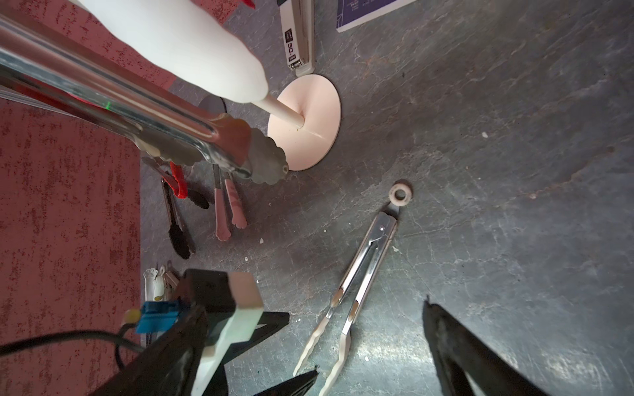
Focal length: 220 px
the stapler seen at 298,34 camera distance ... 31.9 centimeters
distance camera to the spot at 525,227 ... 19.6 centimeters
the spot at 102,366 distance from lens ... 59.7 centimeters
the spot at 209,149 camera depth ... 15.5 centimeters
